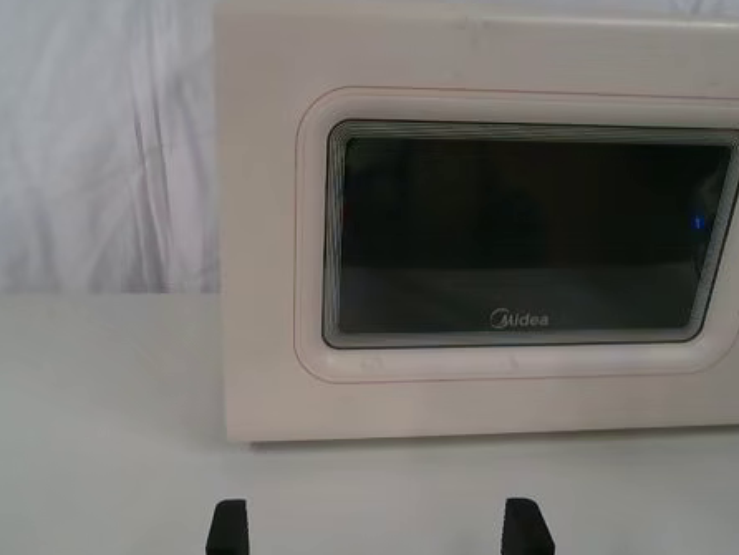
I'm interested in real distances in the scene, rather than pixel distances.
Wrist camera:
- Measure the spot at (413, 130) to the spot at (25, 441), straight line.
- 29.8 cm
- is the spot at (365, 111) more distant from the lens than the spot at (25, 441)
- No
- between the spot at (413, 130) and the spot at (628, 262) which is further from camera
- The spot at (628, 262)
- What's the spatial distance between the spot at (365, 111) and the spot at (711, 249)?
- 21.7 cm
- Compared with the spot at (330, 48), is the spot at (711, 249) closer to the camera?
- No
